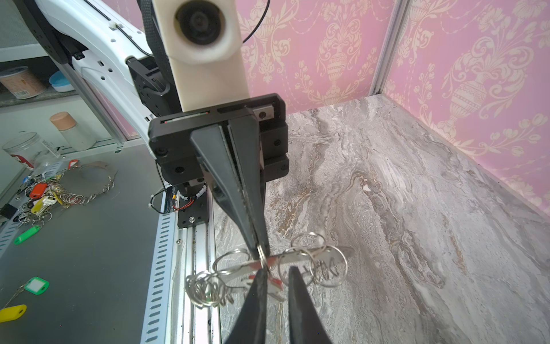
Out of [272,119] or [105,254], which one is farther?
[105,254]

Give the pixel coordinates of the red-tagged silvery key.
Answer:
(274, 281)

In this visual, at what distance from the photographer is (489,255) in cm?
37.8

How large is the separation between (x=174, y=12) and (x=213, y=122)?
57 millimetres

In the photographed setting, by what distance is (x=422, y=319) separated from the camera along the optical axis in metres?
0.320

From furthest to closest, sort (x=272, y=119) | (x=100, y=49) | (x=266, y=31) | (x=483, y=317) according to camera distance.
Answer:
(x=266, y=31), (x=483, y=317), (x=100, y=49), (x=272, y=119)

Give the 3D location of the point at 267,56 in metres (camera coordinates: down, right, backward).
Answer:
(-0.352, -0.030, -0.657)

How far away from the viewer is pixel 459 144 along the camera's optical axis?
586 millimetres

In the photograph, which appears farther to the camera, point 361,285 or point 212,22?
point 361,285

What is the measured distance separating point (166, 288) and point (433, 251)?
532mm

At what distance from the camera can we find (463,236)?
40.5 cm

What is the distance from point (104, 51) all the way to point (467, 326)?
666 millimetres

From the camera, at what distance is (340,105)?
756mm

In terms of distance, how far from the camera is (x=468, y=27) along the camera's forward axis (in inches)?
20.04

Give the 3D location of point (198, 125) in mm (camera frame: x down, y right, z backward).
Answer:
(-26, -52, -129)

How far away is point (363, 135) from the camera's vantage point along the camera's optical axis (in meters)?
0.632

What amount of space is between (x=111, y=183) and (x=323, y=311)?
621mm

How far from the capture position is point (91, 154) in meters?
0.644
